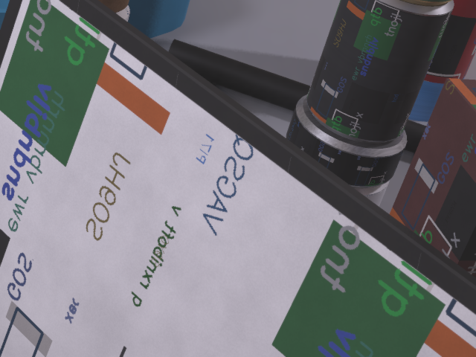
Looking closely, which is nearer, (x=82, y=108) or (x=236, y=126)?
(x=236, y=126)

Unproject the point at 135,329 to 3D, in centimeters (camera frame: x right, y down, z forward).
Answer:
(-4.8, 7.1, 53.6)

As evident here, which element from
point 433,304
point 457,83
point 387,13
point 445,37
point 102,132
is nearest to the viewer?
point 433,304

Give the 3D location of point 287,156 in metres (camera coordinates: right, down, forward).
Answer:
(0.020, -0.009, 0.471)

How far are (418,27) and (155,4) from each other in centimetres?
30.0

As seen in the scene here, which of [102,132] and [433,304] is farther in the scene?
[102,132]

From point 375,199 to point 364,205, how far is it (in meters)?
0.386

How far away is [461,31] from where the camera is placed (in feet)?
3.142

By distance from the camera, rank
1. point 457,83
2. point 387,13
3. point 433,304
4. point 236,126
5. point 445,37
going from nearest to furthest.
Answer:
point 433,304
point 236,126
point 457,83
point 387,13
point 445,37

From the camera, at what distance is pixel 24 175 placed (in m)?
0.572

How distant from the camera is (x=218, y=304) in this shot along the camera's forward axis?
50.2 cm

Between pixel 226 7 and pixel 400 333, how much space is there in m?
0.690

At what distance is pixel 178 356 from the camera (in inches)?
20.49

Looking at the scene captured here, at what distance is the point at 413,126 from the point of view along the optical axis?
0.941 m

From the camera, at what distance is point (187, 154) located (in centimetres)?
50.4

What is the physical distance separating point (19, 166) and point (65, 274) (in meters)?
0.060

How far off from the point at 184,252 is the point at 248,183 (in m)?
0.050

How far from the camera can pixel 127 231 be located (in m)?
0.532

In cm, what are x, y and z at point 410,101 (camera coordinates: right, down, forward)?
(12.0, -5.4, 79.3)

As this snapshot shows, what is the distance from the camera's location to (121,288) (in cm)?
53.9

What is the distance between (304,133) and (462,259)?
22.7 centimetres

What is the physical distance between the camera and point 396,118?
794 millimetres

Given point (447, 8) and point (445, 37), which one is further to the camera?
point (445, 37)
